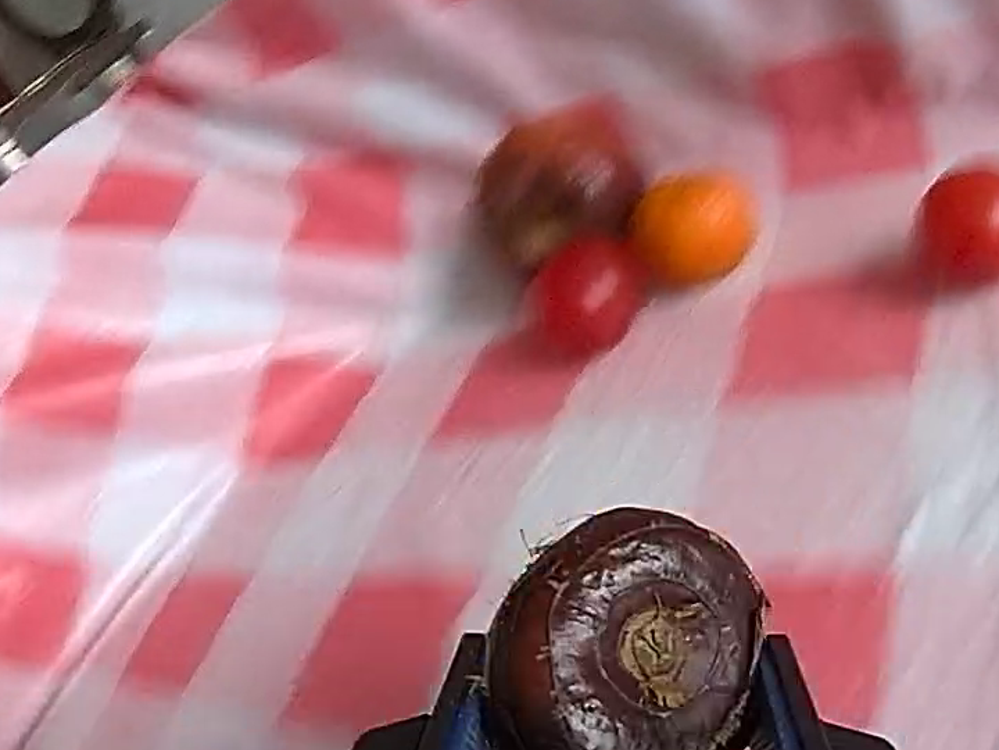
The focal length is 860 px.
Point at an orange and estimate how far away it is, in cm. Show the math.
Pixel: (691, 228)
Endpoints: (628, 235), (757, 222)
Span in the image = sqrt((757 - 628)^2 + (235 - 222)^2) = 130 px
Real span: about 4.2 cm
Depth = focal length * real span / span in the image = 860 * 4.2 / 130 = 27.8 cm
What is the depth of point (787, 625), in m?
0.18
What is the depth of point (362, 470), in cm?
30.4
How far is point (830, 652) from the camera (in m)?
0.17
